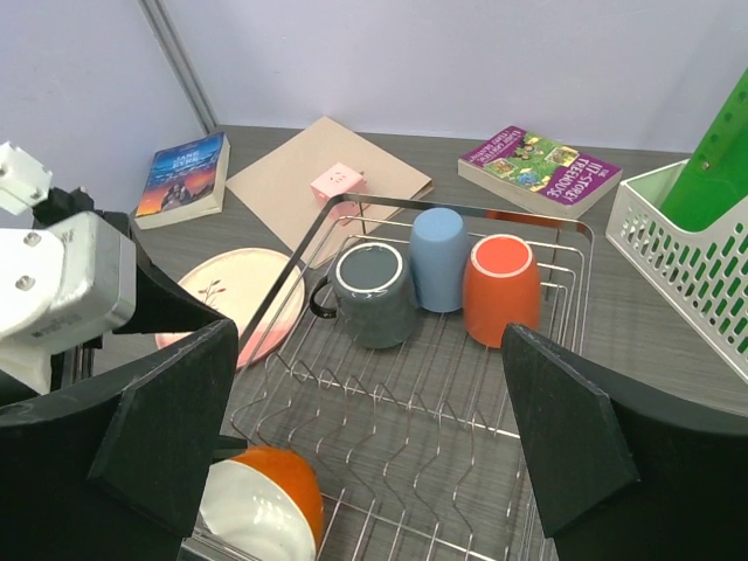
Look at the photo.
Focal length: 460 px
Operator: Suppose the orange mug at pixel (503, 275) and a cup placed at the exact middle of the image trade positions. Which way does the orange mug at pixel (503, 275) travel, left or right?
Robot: Left.
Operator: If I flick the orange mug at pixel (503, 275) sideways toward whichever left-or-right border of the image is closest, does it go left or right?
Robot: Right.
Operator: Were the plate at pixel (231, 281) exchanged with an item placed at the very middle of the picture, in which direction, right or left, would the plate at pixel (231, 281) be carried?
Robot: Right.
